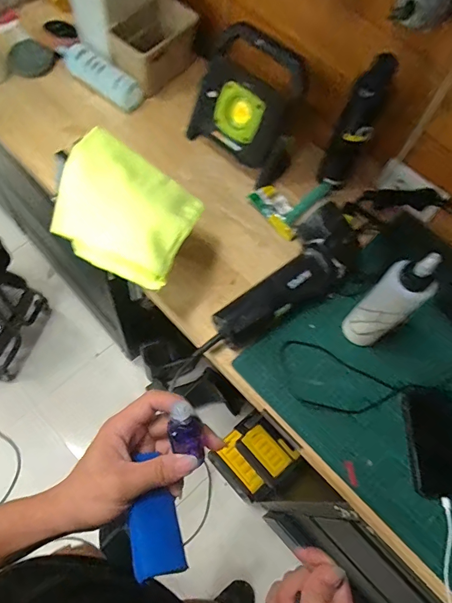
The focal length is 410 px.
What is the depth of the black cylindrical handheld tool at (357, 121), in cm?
67.5
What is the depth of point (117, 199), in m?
0.55
